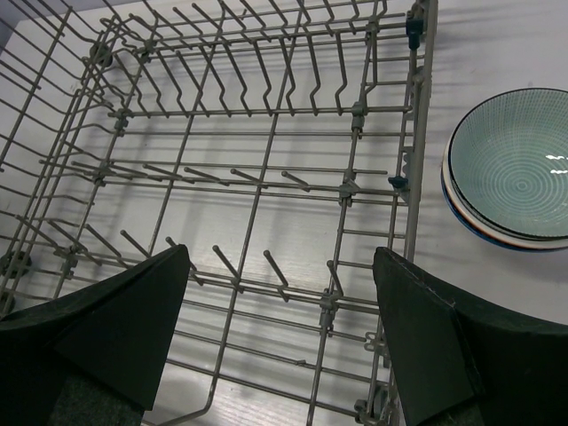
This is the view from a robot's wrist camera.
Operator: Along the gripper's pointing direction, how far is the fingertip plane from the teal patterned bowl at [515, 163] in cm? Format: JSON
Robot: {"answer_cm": 12.4}
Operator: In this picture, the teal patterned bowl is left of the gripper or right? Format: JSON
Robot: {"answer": "right"}
